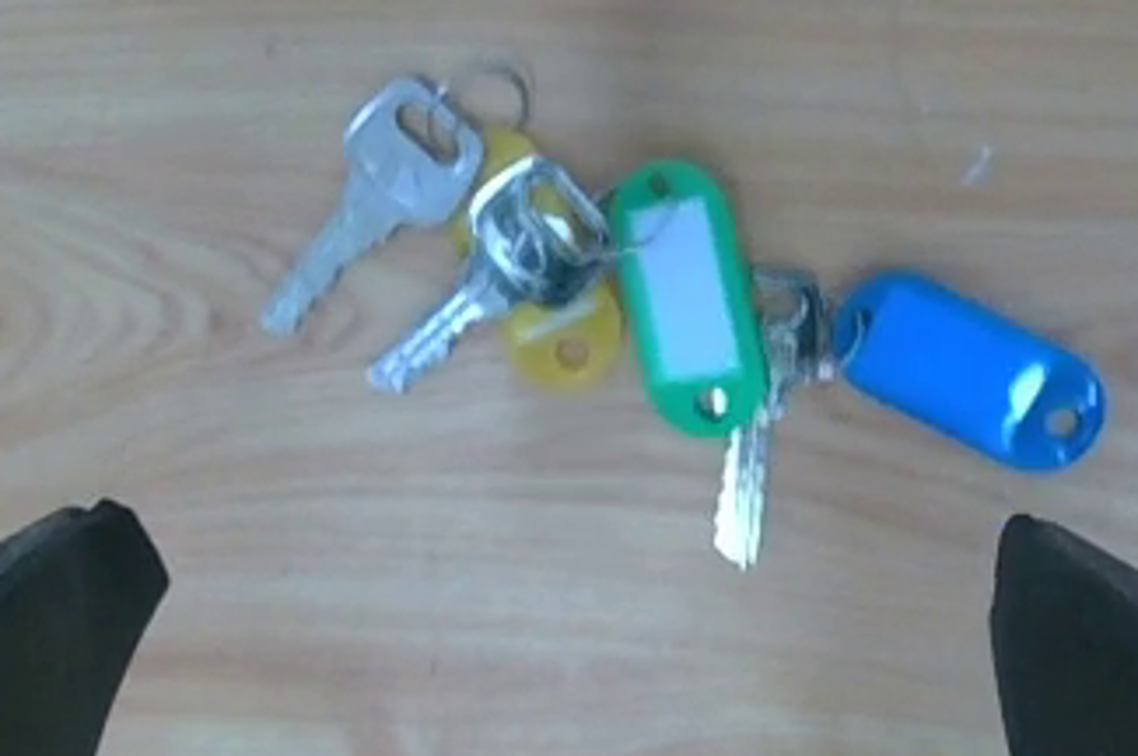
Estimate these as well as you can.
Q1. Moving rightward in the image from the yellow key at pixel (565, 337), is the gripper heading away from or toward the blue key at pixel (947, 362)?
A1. toward

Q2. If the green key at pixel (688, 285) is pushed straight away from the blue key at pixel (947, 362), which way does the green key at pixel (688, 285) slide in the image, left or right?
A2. left

